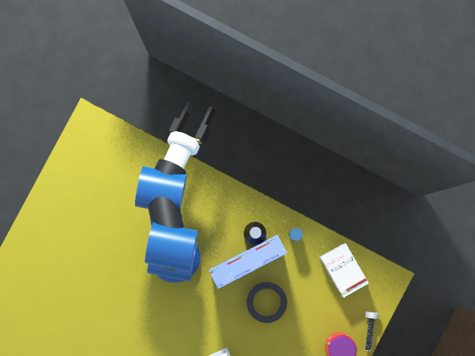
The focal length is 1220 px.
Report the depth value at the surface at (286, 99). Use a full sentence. Relative to the camera, the surface at (286, 99) sits at a depth of 3.59 meters.
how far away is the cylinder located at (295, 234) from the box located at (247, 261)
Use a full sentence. The straight-line distance between the box located at (247, 261) and the cylinder located at (295, 234) is 0.25 meters.
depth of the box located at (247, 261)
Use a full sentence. The image puts the box located at (247, 261) at a depth of 3.08 meters.
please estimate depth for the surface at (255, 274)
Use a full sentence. In camera coordinates, the surface at (255, 274) has a depth of 3.36 meters.
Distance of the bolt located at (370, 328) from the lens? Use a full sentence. The camera depth at the bolt located at (370, 328) is 3.33 meters.
